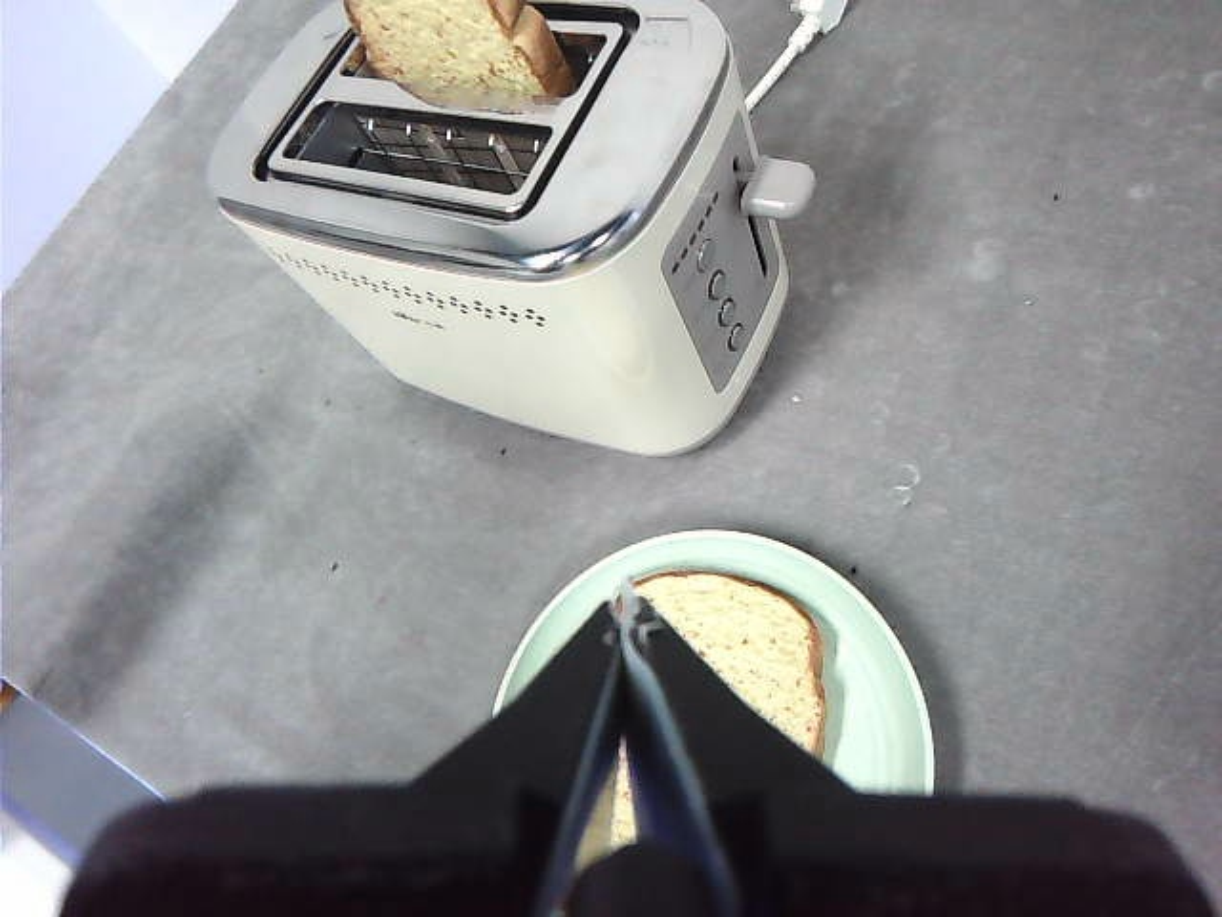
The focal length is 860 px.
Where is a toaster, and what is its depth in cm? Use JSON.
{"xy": [562, 266], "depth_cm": 32.9}
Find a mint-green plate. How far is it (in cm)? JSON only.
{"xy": [881, 736], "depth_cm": 38.1}
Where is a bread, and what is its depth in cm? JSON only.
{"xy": [461, 52], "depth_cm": 39.1}
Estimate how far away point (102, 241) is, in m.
0.763
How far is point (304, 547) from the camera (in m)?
0.537
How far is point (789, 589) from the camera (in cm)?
41.2
